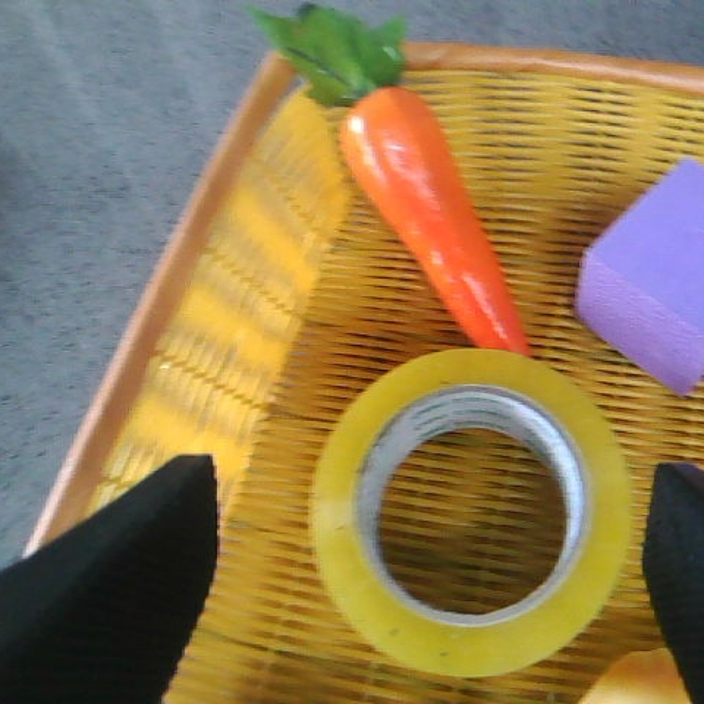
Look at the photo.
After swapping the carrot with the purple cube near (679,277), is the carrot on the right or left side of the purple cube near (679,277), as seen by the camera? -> right
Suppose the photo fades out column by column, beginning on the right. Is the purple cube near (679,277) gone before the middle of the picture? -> yes
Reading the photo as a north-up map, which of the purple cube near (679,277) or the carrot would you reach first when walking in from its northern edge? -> the carrot
